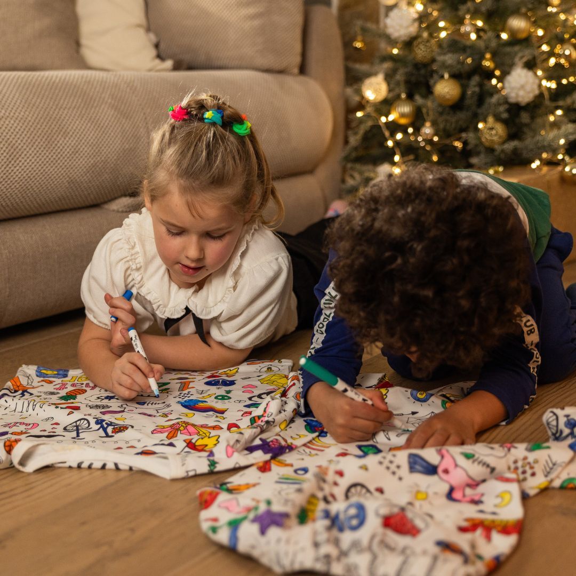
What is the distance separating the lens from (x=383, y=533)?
582 millimetres

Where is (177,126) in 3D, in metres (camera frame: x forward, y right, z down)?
(1.03, -0.17, -0.25)

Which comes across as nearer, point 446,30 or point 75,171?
point 75,171

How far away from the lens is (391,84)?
1914mm

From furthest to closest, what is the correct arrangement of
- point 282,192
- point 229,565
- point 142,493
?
point 282,192
point 142,493
point 229,565

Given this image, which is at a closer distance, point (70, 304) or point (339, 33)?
point (70, 304)

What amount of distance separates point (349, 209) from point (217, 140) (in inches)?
12.4

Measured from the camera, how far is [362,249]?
70 cm

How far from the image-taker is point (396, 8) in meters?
1.83

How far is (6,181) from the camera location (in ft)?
3.95

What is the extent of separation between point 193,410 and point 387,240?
1.37 feet

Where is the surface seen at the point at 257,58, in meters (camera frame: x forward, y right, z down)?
(1.82, -0.08, -0.62)

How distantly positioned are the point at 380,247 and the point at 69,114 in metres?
0.85

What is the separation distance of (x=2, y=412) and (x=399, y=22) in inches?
55.5

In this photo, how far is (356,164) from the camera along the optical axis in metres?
2.03

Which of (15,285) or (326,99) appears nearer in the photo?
(15,285)

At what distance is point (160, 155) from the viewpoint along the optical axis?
1.02 metres

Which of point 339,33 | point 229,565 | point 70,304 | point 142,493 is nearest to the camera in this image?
point 229,565

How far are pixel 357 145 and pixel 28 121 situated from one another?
106 cm

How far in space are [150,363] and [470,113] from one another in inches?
46.5

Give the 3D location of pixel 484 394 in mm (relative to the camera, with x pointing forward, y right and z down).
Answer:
(854, 250, 135)

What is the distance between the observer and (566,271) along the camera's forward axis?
1.65m

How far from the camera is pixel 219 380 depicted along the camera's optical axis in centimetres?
108
